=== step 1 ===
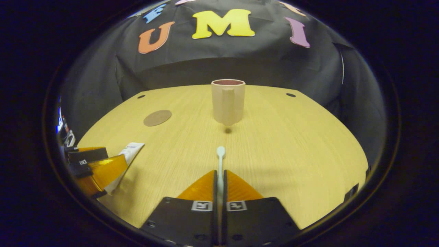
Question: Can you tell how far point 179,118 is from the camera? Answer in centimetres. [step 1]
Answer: 29.3cm

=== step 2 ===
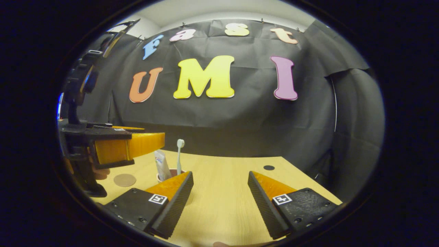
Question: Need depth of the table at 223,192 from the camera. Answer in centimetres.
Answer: 27.3cm

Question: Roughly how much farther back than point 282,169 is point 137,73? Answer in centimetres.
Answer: 18.8cm

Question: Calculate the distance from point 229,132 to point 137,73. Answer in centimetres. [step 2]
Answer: 89.0cm

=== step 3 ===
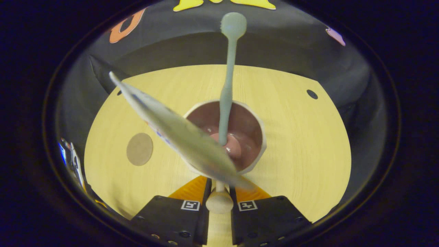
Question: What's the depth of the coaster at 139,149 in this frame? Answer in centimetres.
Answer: 20.6cm

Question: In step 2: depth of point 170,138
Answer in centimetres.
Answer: 57.7cm

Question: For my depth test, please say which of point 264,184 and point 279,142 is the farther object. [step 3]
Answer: Point 279,142

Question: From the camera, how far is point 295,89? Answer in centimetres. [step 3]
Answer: 29.4cm

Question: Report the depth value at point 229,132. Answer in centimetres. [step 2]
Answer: 54.7cm

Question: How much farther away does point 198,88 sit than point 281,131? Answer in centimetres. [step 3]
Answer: 7.0cm

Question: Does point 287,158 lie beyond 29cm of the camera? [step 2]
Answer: Yep

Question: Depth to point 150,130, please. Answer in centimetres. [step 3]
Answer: 23.2cm

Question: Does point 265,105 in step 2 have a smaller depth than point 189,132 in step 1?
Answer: Nope

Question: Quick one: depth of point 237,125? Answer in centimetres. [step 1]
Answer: 26.2cm

